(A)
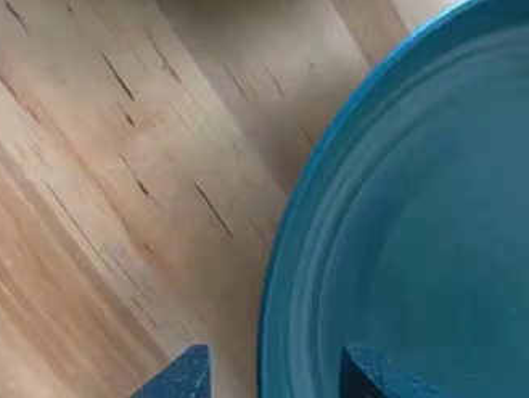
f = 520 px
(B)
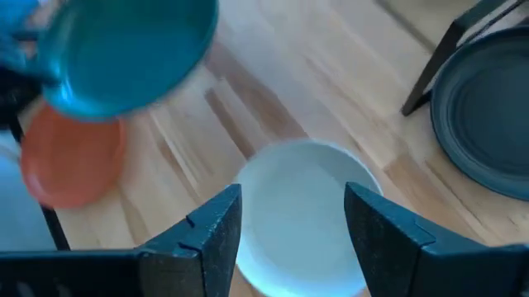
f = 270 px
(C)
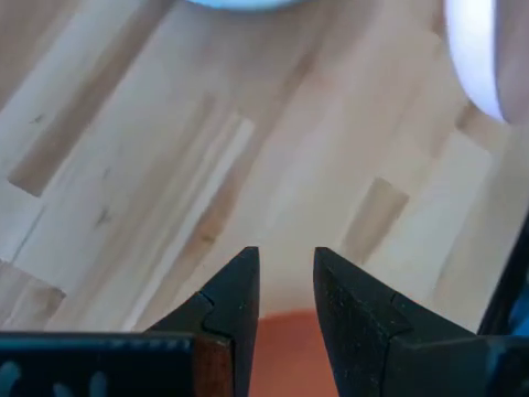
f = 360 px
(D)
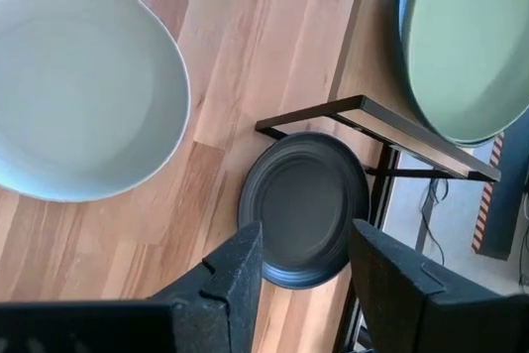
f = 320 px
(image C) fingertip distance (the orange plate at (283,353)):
14.6cm
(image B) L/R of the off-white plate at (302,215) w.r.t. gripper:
right
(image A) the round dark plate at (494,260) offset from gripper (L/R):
7.9cm right
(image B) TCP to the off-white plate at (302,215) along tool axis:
19.8cm
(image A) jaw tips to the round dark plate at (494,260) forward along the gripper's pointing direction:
7.2cm
